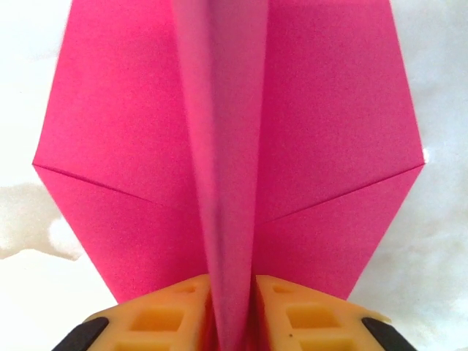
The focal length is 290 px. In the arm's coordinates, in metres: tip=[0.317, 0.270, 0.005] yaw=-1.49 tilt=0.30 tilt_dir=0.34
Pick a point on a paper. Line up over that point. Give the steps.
Paper: at (293, 106)
Going straight down, the gripper lands at: (236, 287)
Error right in the image ~ 0.017 m
Error up in the image ~ 0.057 m
Image right, in the arm's axes = (cos(yaw), sin(yaw)) = (cos(-1.49), sin(-1.49)) = (0.081, -0.997)
Image up, in the arm's axes = (-sin(yaw), cos(yaw)) = (0.997, 0.081)
Move = error right * image right + error up * image up = 0.017 * (0.081, -0.997) + 0.057 * (0.997, 0.081) = (0.058, -0.012) m
Goal = tip + move = (0.317, 0.270) + (0.058, -0.012) = (0.375, 0.258) m
Length of the move = sqrt(0.058**2 + (-0.012)**2) = 0.059 m
Lined up before the move (within 0.02 m)? 0.059 >= 0.02, so no
